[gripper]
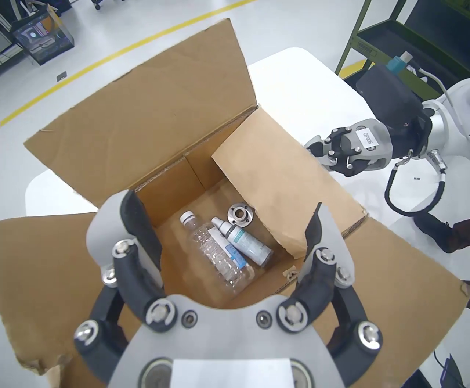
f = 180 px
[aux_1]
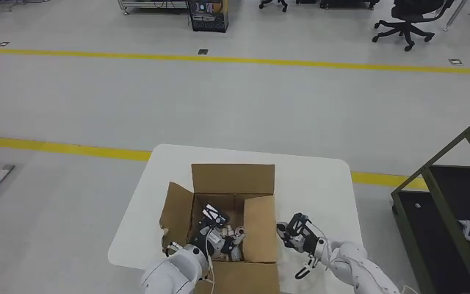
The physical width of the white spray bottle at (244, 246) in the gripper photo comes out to 3.6 cm.
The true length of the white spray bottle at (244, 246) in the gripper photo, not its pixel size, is 13.3 cm.
